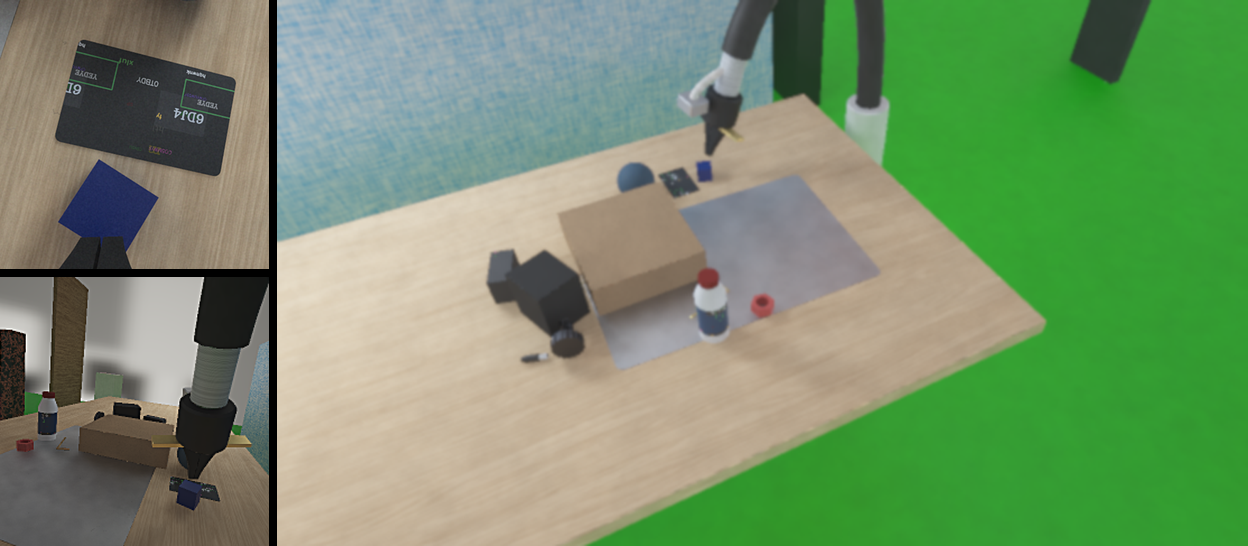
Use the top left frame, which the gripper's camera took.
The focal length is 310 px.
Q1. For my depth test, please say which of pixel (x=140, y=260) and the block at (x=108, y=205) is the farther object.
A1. pixel (x=140, y=260)

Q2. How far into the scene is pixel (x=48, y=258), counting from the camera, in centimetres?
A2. 14.6 centimetres

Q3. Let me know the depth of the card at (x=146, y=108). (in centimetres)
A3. 15.9 centimetres

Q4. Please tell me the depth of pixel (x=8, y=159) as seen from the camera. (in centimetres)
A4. 14.9 centimetres

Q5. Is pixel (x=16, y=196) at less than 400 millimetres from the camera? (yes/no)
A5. yes

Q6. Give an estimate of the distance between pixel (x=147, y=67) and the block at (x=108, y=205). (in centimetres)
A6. 7.6 centimetres

